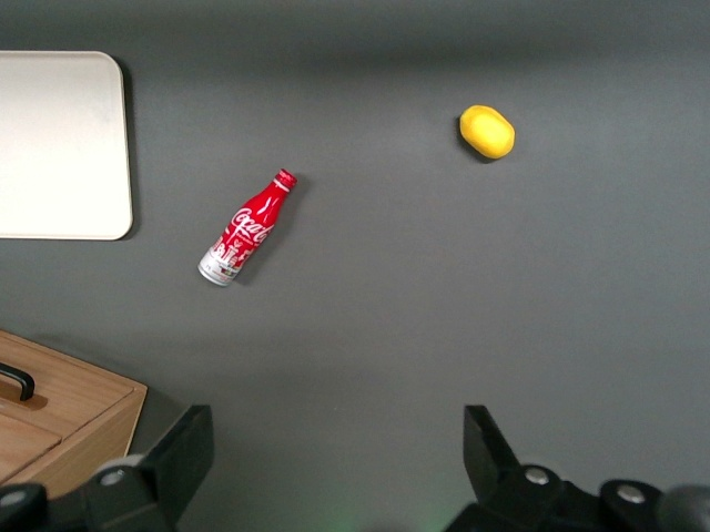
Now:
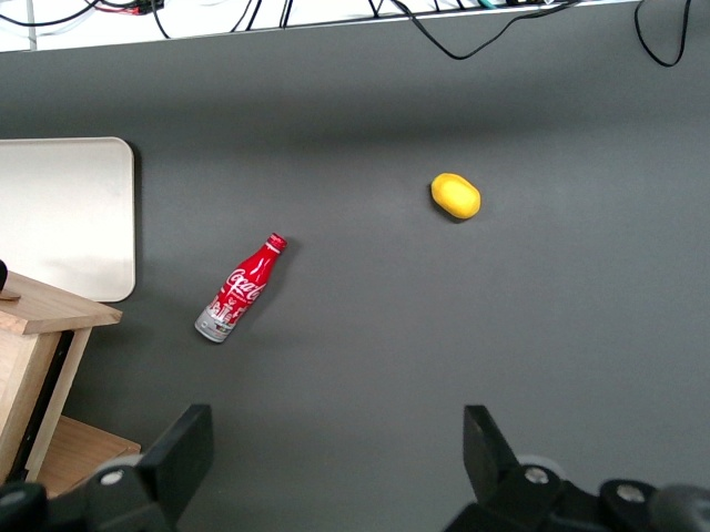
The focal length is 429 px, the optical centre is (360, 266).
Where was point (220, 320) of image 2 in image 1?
[225, 263]
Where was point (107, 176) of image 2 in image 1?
[94, 98]
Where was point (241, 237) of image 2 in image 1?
[246, 173]
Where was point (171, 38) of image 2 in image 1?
out of view
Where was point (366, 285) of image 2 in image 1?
[383, 229]
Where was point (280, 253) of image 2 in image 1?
[289, 191]
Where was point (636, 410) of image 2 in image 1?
[657, 367]
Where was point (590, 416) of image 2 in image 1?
[609, 371]
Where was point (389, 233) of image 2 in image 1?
[410, 172]
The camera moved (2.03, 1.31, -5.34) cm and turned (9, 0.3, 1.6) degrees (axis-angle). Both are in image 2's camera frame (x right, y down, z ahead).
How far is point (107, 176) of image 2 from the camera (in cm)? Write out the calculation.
Same point in image 1: (94, 98)
Lens distortion: small
With the camera's turn undone = (94, 98) rotated by (-9, -0.3, -1.6) degrees = (100, 178)
Disparity in x = 100 - 107 = -7 px, too small to triangulate
Depth by eye ≈ 70.3 cm
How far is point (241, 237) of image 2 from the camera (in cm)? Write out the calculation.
Same point in image 1: (246, 173)
Lens distortion: small
With the camera's turn undone = (246, 173) rotated by (-9, -0.3, -1.6) degrees = (244, 245)
Disparity in y = 245 - 237 = 8 px, too small to triangulate
Depth by eye ≈ 70.0 cm
